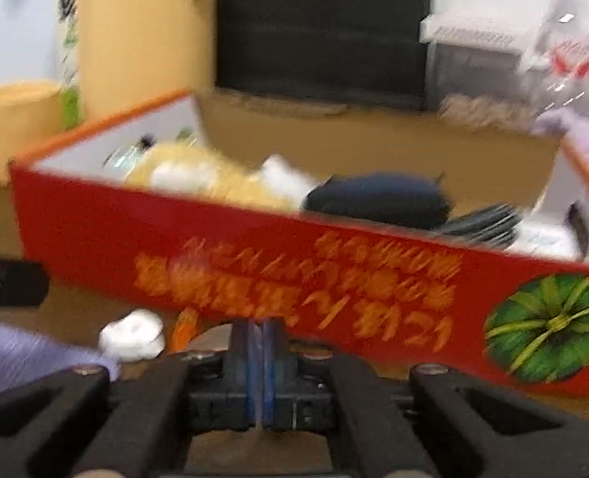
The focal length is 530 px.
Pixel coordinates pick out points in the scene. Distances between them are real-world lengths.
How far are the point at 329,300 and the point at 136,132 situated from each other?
0.218 meters

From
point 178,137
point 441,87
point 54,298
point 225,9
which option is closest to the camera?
point 54,298

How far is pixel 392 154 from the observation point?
1.376 ft

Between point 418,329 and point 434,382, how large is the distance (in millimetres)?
141

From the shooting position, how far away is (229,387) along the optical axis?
3.70 inches

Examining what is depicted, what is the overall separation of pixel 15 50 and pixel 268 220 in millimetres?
802

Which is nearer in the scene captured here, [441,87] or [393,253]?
[393,253]

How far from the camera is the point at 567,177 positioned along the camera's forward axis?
13.38 inches

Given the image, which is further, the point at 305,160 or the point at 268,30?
the point at 268,30

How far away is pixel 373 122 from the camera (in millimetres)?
413

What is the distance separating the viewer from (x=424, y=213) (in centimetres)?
23.5

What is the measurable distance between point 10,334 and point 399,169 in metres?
0.317

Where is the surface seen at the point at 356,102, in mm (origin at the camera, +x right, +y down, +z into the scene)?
(66, -142, 537)

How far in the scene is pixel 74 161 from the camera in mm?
307

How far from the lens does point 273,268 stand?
23.1 cm

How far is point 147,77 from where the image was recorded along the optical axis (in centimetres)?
44.2

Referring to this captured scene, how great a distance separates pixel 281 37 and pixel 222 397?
50.9 centimetres

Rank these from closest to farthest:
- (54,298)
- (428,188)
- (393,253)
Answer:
(393,253) → (428,188) → (54,298)

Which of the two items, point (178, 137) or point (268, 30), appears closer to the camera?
point (178, 137)

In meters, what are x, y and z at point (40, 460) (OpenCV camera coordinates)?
(-0.033, 0.030, 0.060)

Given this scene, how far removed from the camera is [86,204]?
9.76 inches

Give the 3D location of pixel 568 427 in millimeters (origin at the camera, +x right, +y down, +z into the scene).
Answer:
(41, 28, 67)

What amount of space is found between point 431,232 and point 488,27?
29.7 centimetres
